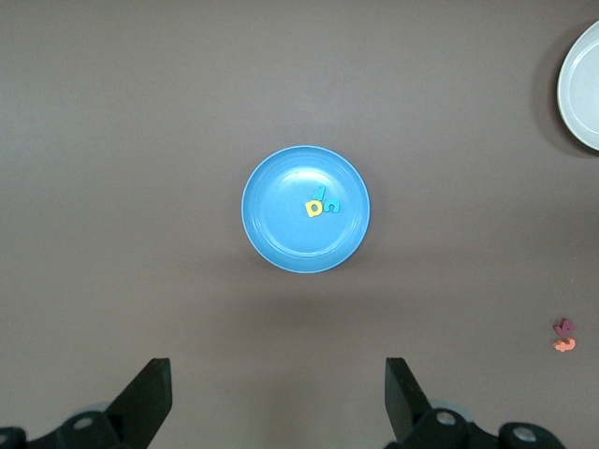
the blue plate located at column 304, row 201 left-right relation to gripper	Right
gripper advance to level with the blue plate	42 centimeters
tool-frame up/down offset to the blue plate	7 centimeters up
